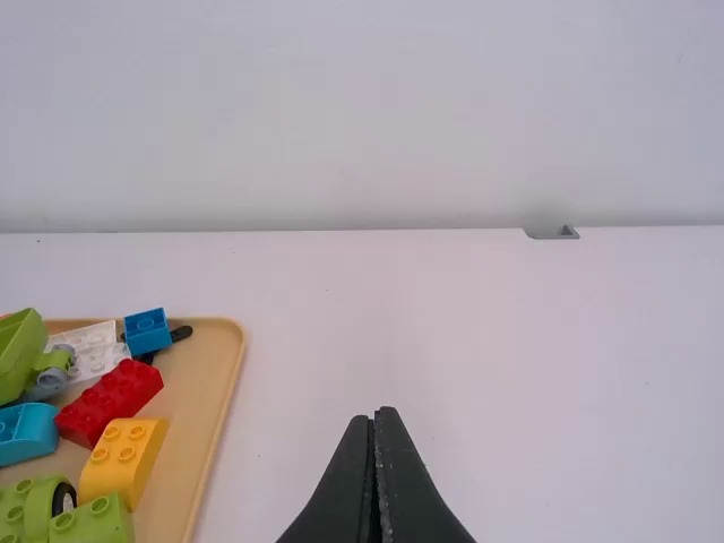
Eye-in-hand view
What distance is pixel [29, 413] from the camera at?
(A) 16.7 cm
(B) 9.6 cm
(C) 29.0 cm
C
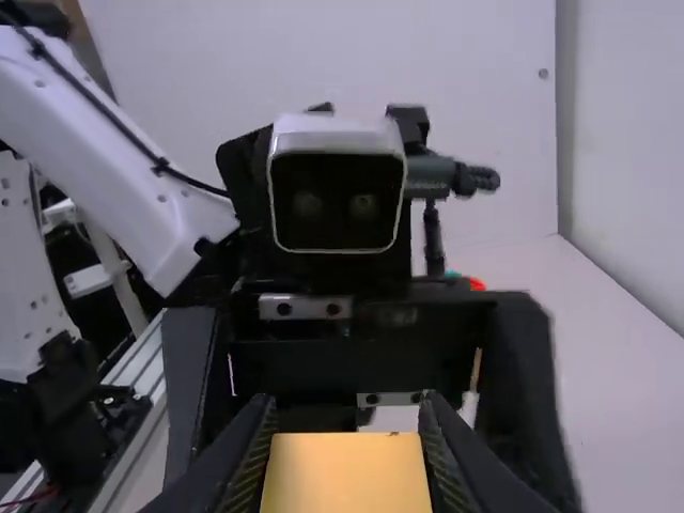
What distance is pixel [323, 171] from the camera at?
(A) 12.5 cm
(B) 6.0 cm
A
